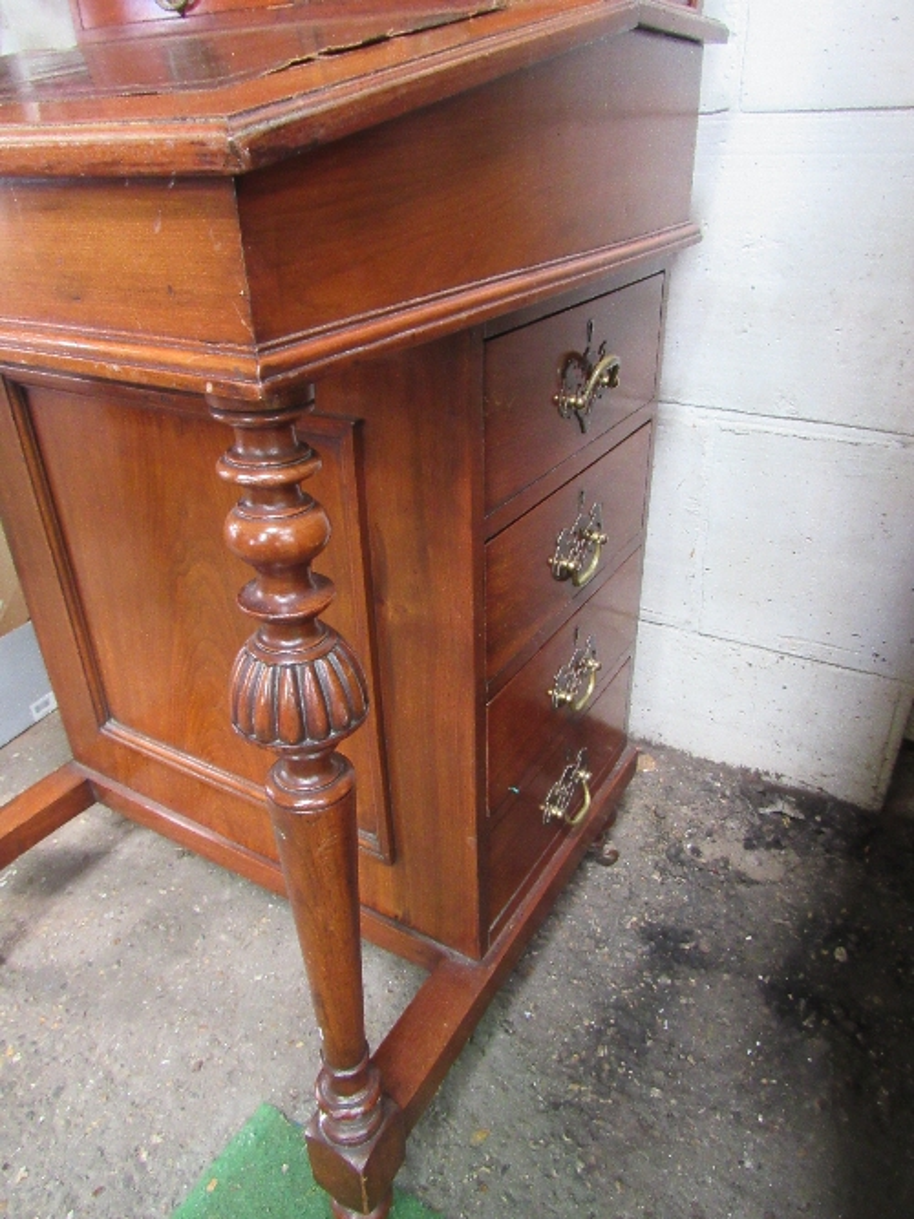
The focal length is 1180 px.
Input: Estimate the physical length of the wooden side panel at pixel 426,624 from the picture.
Output: 51.1 cm
Input: Please check if the bulbous turned knop's width goes beyond 5 cm.
Output: Yep
Input: Compare the depth of the brass back plate handle at pixel 585,381 and the wooden moulding trim at pixel 457,307; which is closer to the camera?
Output: The wooden moulding trim
